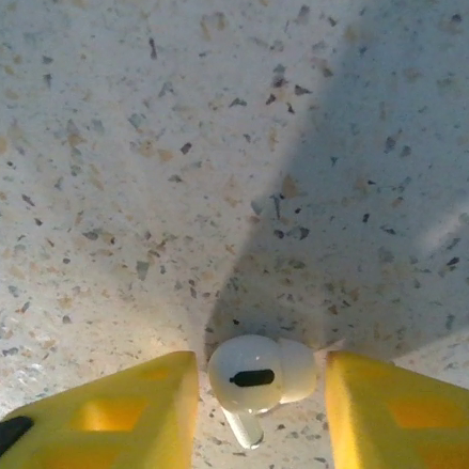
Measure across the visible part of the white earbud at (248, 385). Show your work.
Physical span ≈ 2.0 cm
Edges: (223, 410), (294, 342)
Span in the image = √((294 - 223)² + (410 - 342)²) = 98 px
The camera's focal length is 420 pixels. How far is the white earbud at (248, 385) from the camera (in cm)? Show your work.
Distance from the camera = focal length × physical span / span in the image = 420 × 2.0 / 98 = 8.6 cm
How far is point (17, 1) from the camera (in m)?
0.067
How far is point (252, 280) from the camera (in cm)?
8.6
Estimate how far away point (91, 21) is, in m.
0.068
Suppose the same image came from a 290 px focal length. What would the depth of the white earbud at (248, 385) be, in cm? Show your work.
Distance from the camera = focal length × physical span / span in the image = 290 × 2.0 / 98 = 5.9 cm
